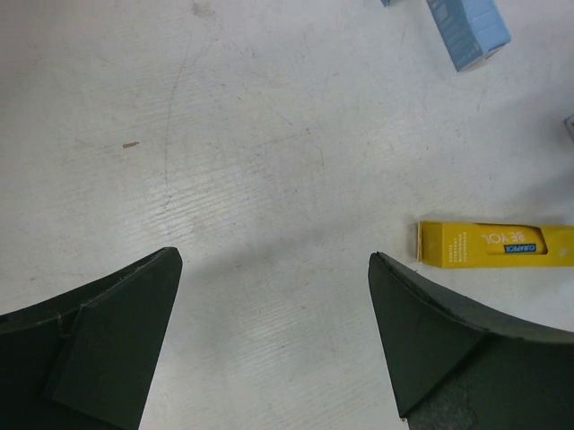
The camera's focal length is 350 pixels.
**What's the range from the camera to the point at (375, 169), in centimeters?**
Approximately 31.7 cm

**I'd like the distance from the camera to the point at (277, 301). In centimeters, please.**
Approximately 29.3 cm

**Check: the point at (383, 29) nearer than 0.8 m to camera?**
Yes

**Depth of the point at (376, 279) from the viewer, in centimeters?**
Approximately 14.0 cm

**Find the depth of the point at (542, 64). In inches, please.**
Approximately 14.1 in

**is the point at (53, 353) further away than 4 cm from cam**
Yes

